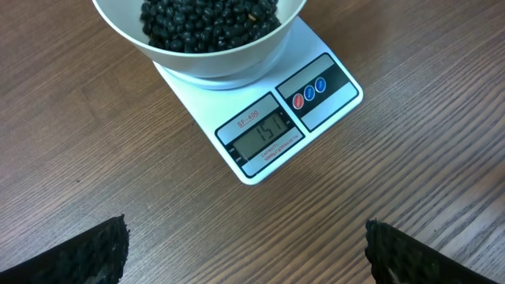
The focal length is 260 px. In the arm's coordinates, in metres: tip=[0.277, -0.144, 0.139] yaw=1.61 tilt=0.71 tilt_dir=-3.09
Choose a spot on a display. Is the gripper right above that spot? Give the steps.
Display: pixel (269, 129)
Going straight down, the gripper lands at: (254, 218)
Error right in the image ≈ 0.014 m
Error up in the image ≈ 0.082 m
Image right, in the arm's axes = (cos(yaw), sin(yaw)) = (cos(1.61), sin(1.61)) = (-0.039, 0.999)
Image up, in the arm's axes = (-sin(yaw), cos(yaw)) = (-0.999, -0.039)
Move = error right · image right + error up · image up = 0.014 · (-0.039, 0.999) + 0.082 · (-0.999, -0.039) = (-0.082, 0.011) m
New position = tip + move = (0.277, -0.144) + (-0.082, 0.011) = (0.195, -0.133) m
Length of the move = √((-0.082)² + 0.011²) = 0.083 m
Lined up (within 0.02 m)? 0.083 ≥ 0.02, so no
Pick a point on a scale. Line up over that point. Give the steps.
Scale: pixel (263, 110)
Going straight down, the gripper lands at: (254, 218)
Error right in the image ≈ 0.009 m
Error up in the image ≈ 0.100 m
Image right, in the arm's axes = (cos(yaw), sin(yaw)) = (cos(1.61), sin(1.61)) = (-0.039, 0.999)
Image up, in the arm's axes = (-sin(yaw), cos(yaw)) = (-0.999, -0.039)
Move = error right · image right + error up · image up = 0.009 · (-0.039, 0.999) + 0.100 · (-0.999, -0.039) = (-0.100, 0.005) m
New position = tip + move = (0.277, -0.144) + (-0.100, 0.005) = (0.177, -0.139) m
Length of the move = √((-0.100)² + 0.005²) = 0.100 m
Lined up before the move (within 0.02 m)? 0.100 ≥ 0.02, so no
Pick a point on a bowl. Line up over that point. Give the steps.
Bowl: pixel (216, 64)
Going straight down, the gripper lands at: (254, 218)
Error right in the image ≈ -0.027 m
Error up in the image ≈ 0.107 m
Image right, in the arm's axes = (cos(yaw), sin(yaw)) = (cos(1.61), sin(1.61)) = (-0.039, 0.999)
Image up, in the arm's axes = (-sin(yaw), cos(yaw)) = (-0.999, -0.039)
Move = error right · image right + error up · image up = -0.027 · (-0.039, 0.999) + 0.107 · (-0.999, -0.039) = (-0.106, -0.031) m
New position = tip + move = (0.277, -0.144) + (-0.106, -0.031) = (0.171, -0.175) m
Length of the move = √((-0.106)² + (-0.031)²) = 0.110 m
Lined up before the move (within 0.02 m)? 0.110 ≥ 0.02, so no
